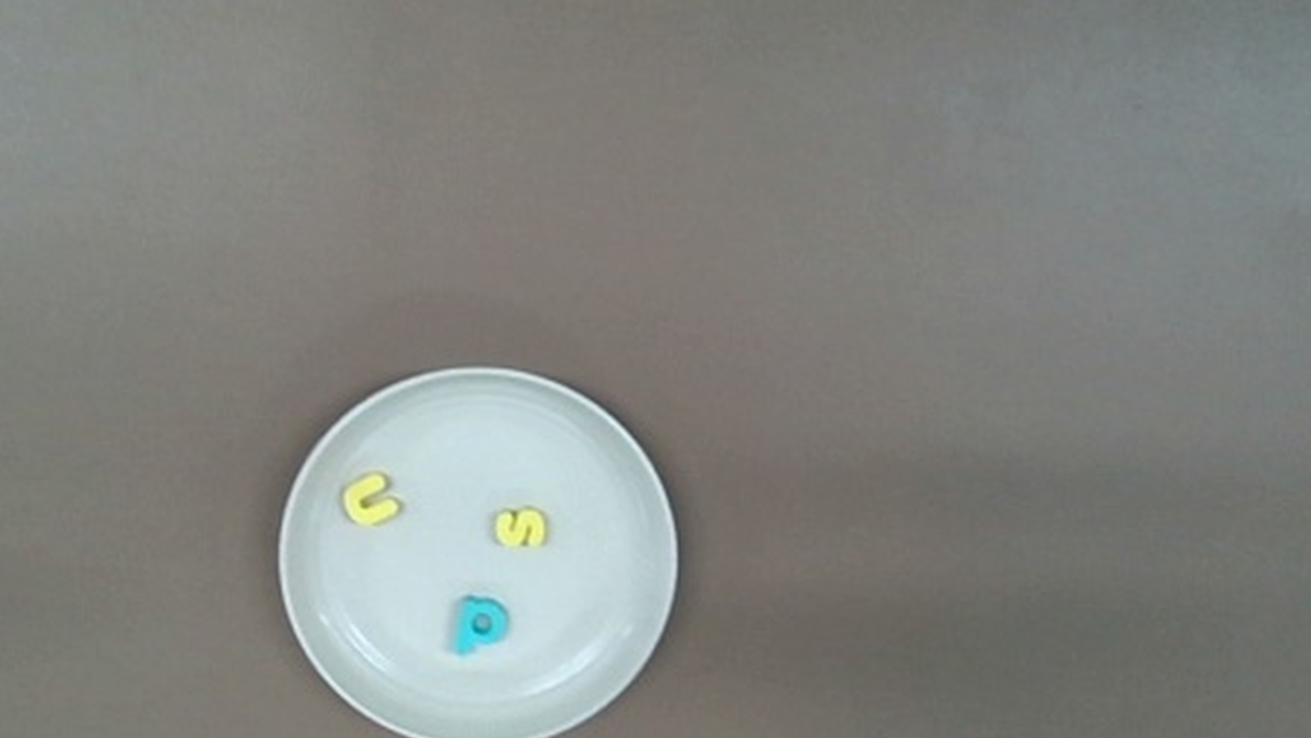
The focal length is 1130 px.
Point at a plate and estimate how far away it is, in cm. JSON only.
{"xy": [478, 530], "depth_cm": 57.7}
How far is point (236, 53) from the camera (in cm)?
54.4
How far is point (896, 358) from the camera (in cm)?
56.8
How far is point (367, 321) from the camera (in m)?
0.56
